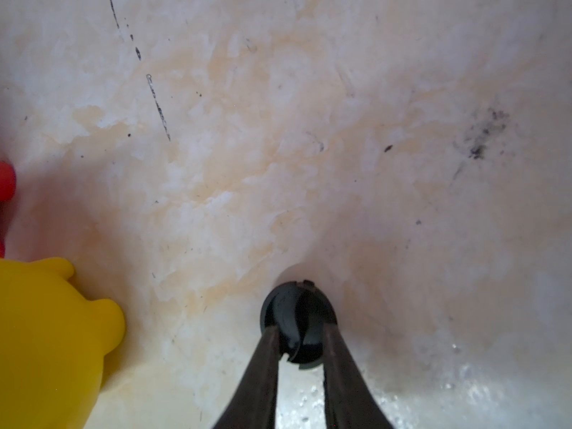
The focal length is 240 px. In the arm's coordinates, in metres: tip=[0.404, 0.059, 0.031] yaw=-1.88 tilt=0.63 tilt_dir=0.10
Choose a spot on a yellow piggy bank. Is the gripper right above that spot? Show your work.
Yellow piggy bank: at (34, 337)
Spot straight below the gripper: (307, 333)
Error right in the image ~ -0.105 m
Error up in the image ~ 0.002 m
Image right, in the arm's axes = (cos(yaw), sin(yaw)) = (cos(-1.88), sin(-1.88)) = (-0.304, -0.953)
Image up, in the arm's axes = (-sin(yaw), cos(yaw)) = (0.953, -0.304)
Move = error right * image right + error up * image up = -0.105 * (-0.304, -0.953) + 0.002 * (0.953, -0.304) = (0.034, 0.099) m
Target = tip + move = (0.404, 0.059) + (0.034, 0.099) = (0.438, 0.158) m
Length of the move = sqrt(0.034**2 + 0.099**2) = 0.105 m
Lined up (within 0.02 m)? 0.105 >= 0.02, so no
